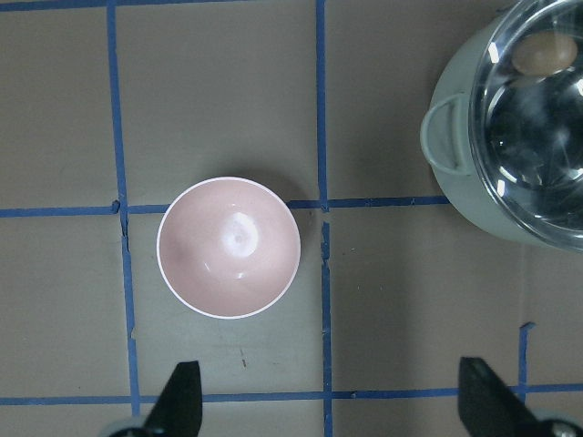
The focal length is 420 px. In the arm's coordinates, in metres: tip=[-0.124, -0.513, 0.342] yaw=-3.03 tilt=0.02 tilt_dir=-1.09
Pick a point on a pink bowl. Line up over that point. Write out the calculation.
Pink bowl: pixel (228, 245)
Going straight down, the gripper lands at: (306, 241)
Offset right in the picture ≈ -0.093 m
Offset up in the picture ≈ -0.003 m
Picture right, in the arm's axes = (cos(yaw), sin(yaw)) = (cos(-3.03), sin(-3.03)) = (-0.994, -0.111)
Picture up, in the arm's axes = (-sin(yaw), cos(yaw)) = (0.111, -0.994)
Move = offset right · picture right + offset up · picture up = -0.093 · (-0.994, -0.111) + (-0.003) · (0.111, -0.994) = (0.092, 0.013) m
New position = tip + move = (-0.124, -0.513) + (0.092, 0.013) = (-0.032, -0.500) m
Distance to move = √(0.092² + 0.013²) = 0.093 m
Lined up to begin with (within 0.02 m)? 0.093 ≥ 0.02, so no
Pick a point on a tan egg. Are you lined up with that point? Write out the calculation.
Tan egg: pixel (543, 54)
Going straight down, the gripper lands at: (306, 241)
Offset right in the picture ≈ 0.232 m
Offset up in the picture ≈ 0.195 m
Picture right, in the arm's axes = (cos(yaw), sin(yaw)) = (cos(-3.03), sin(-3.03)) = (-0.994, -0.111)
Picture up, in the arm's axes = (-sin(yaw), cos(yaw)) = (0.111, -0.994)
Move = offset right · picture right + offset up · picture up = 0.232 · (-0.994, -0.111) + 0.195 · (0.111, -0.994) = (-0.209, -0.220) m
New position = tip + move = (-0.124, -0.513) + (-0.209, -0.220) = (-0.333, -0.733) m
Distance to move = √((-0.209)² + (-0.220)²) = 0.303 m
Lined up (within 0.02 m)? 0.303 ≥ 0.02, so no
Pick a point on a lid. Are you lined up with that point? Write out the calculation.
Lid: pixel (526, 93)
Going straight down, the gripper lands at: (306, 241)
Offset right in the picture ≈ 0.233 m
Offset up in the picture ≈ 0.163 m
Picture right, in the arm's axes = (cos(yaw), sin(yaw)) = (cos(-3.03), sin(-3.03)) = (-0.994, -0.111)
Picture up, in the arm's axes = (-sin(yaw), cos(yaw)) = (0.111, -0.994)
Move = offset right · picture right + offset up · picture up = 0.233 · (-0.994, -0.111) + 0.163 · (0.111, -0.994) = (-0.214, -0.188) m
New position = tip + move = (-0.124, -0.513) + (-0.214, -0.188) = (-0.338, -0.701) m
Distance to move = √((-0.214)² + (-0.188)²) = 0.285 m
Lined up (within 0.02 m)? 0.285 ≥ 0.02, so no
